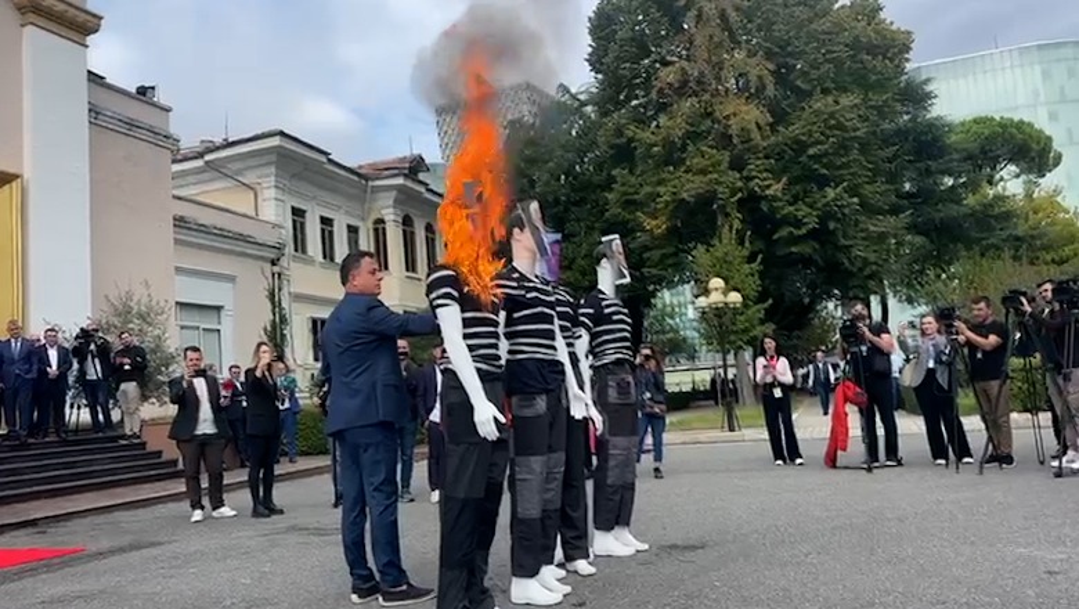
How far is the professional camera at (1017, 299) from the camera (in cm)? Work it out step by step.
Opposite edges: (1001, 297), (1033, 301)
Actual span ≈ 33.8 cm
Apparent span = sqrt((1033 - 1001)^2 + (301 - 297)^2) = 32 px
Focal length ≈ 1020 px
Distance = focal length * actual span / apparent span = 1020 * 33.8 / 32 = 1077.4 cm
